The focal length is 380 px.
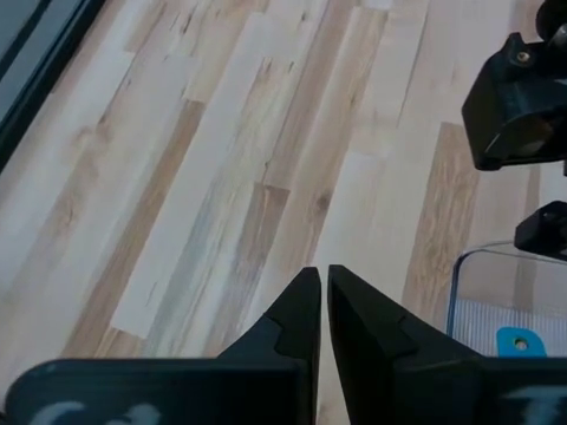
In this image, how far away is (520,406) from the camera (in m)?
0.04

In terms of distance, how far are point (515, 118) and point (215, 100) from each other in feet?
1.21

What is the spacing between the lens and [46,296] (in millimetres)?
403

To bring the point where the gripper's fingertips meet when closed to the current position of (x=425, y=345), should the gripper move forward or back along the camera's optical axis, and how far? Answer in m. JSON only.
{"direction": "back", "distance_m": 0.048}

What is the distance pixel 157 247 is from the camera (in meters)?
0.40

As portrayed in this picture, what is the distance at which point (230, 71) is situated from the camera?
47.3 cm

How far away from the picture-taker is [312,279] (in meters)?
0.10

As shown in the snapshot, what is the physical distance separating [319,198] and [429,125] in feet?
0.46

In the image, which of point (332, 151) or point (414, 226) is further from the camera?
point (332, 151)

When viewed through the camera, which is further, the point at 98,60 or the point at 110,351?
the point at 98,60

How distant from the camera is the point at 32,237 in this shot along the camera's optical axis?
432 millimetres

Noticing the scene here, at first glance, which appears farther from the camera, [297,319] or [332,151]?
[332,151]

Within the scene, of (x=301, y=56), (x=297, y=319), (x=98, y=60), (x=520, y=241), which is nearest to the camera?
(x=297, y=319)

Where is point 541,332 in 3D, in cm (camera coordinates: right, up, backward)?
(21.6, -10.0, -31.5)

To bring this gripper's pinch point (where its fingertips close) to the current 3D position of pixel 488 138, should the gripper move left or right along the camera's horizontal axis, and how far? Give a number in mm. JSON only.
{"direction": "right", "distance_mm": 77}

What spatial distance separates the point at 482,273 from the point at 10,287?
0.48 m

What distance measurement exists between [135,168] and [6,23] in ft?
7.12

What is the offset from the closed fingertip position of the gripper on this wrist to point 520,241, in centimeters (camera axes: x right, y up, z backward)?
(13.2, 0.3, -11.8)

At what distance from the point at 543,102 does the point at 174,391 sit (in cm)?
16.6

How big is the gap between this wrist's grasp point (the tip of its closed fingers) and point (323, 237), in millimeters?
269

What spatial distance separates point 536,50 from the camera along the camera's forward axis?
0.467ft

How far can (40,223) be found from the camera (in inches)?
17.19

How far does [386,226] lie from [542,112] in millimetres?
232

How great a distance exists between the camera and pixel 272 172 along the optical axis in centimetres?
41.2

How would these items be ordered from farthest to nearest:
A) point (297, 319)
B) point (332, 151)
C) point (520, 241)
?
1. point (332, 151)
2. point (520, 241)
3. point (297, 319)

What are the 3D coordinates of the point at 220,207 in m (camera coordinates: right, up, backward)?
(-0.067, 0.006, -0.407)

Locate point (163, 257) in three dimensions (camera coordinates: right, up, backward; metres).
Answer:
(-0.124, -0.047, -0.397)
